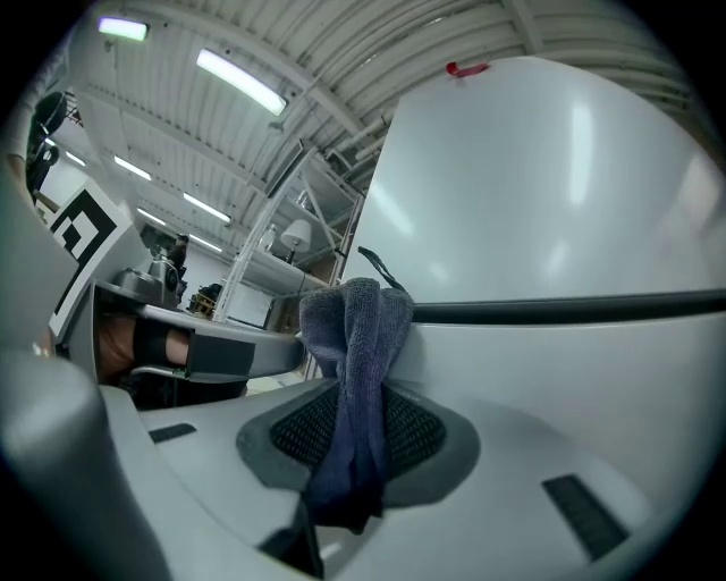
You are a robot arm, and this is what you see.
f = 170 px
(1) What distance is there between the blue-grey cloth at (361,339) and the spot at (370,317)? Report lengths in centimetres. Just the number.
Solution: 1.4
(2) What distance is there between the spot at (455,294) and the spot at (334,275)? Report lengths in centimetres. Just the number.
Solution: 113.9
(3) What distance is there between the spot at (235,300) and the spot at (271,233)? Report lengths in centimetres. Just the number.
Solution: 52.3
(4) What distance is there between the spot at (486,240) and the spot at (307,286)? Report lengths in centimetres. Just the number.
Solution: 124.9
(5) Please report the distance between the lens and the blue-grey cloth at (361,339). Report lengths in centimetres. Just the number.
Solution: 9.5
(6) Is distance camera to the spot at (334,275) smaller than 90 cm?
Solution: No.
